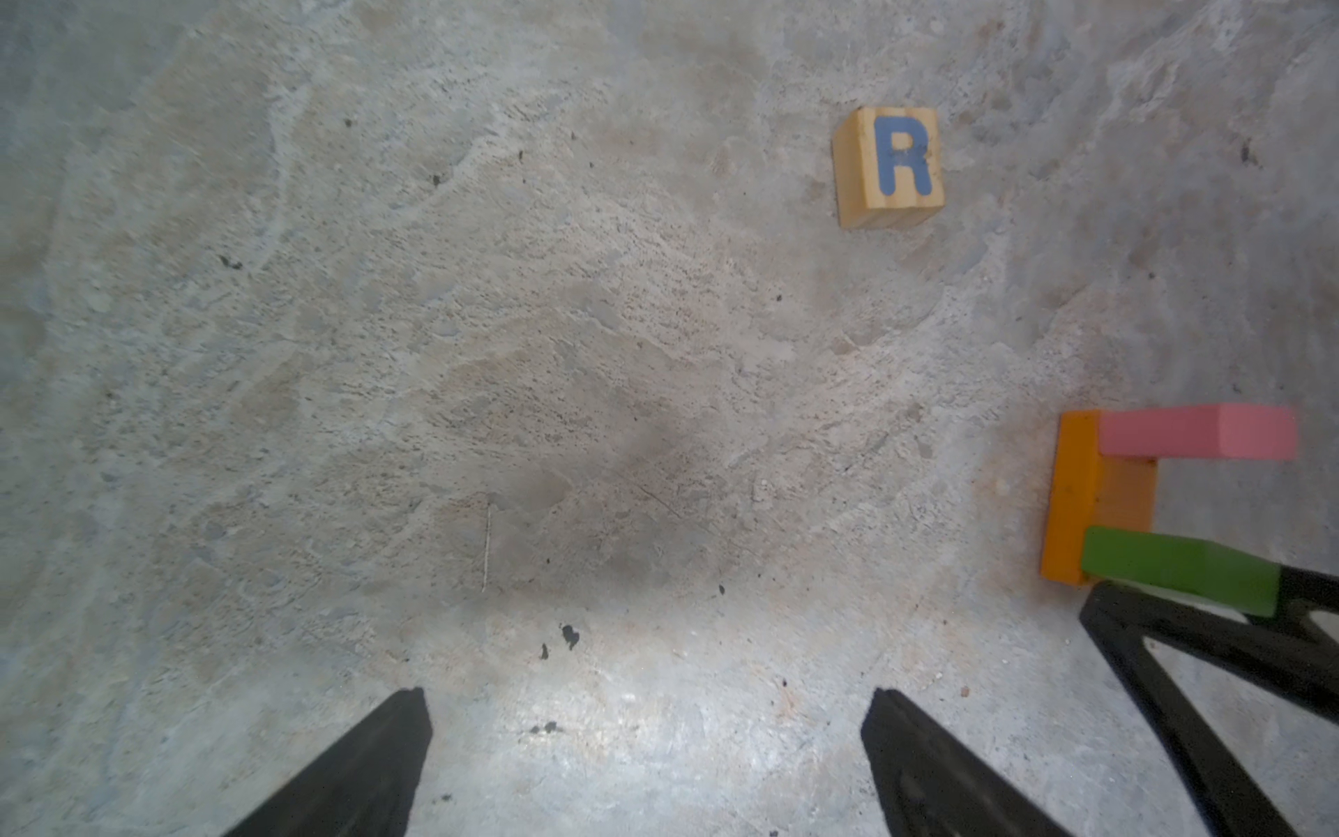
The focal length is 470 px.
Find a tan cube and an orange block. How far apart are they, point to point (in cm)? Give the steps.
Tan cube: pixel (886, 141), depth ≈ 14.8 cm
Orange block: pixel (1104, 489), depth ≈ 16.1 cm
Offset in the image plane ≈ 13.3 cm
Depth offset = 16.1 − 14.8 = 1.3 cm
Straight-line distance = √(offset in the image plane² + depth offset²) = √(13.3² + 1.3²) = 13.4 cm
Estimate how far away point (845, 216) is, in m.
0.157
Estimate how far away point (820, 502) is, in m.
0.159
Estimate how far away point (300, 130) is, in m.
0.132
